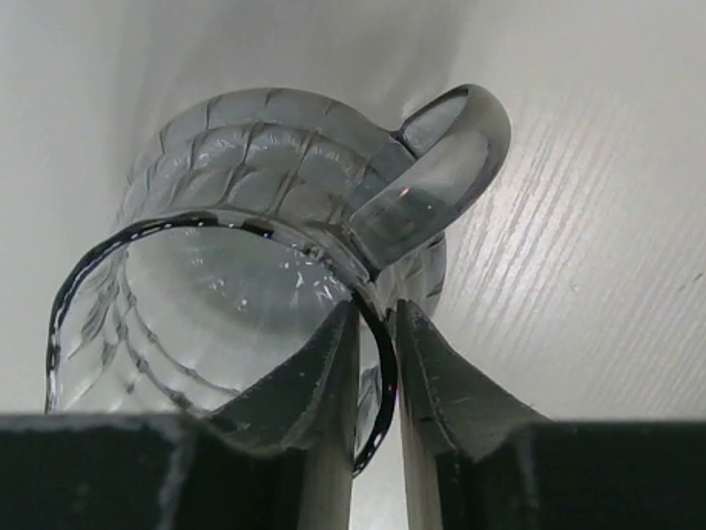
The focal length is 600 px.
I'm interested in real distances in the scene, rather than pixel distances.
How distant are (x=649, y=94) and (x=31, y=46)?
20.6 centimetres

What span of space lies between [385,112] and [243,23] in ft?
0.178

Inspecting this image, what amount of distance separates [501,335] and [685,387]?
0.254 ft

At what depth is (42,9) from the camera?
197 mm

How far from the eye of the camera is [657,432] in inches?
1.35

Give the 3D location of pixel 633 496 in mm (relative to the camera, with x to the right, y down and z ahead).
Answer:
(15, 13, 32)

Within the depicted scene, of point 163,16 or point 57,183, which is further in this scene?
point 57,183

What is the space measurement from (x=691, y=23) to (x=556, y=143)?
0.055 m

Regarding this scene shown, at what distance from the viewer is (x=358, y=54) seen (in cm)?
19.4

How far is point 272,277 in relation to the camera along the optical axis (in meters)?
0.179

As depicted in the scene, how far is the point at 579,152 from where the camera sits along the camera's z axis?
0.657 ft

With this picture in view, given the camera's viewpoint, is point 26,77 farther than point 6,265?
No

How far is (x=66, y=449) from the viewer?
36 millimetres

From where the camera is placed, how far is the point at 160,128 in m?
0.208

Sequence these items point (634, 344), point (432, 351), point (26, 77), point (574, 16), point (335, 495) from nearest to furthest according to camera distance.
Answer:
point (335, 495) < point (432, 351) < point (574, 16) < point (26, 77) < point (634, 344)

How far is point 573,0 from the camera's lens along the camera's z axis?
183 mm

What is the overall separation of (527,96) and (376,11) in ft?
0.185

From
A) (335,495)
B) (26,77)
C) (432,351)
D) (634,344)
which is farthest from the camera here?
(634,344)

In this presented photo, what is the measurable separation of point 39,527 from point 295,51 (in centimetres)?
18.3

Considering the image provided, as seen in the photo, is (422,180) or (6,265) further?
(6,265)

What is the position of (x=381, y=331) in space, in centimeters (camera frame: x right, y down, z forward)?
(0.7, 1.5, 13.5)

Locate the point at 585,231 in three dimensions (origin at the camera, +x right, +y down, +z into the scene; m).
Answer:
(0.083, -0.012, 0.210)

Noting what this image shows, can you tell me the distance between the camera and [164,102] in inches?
8.06
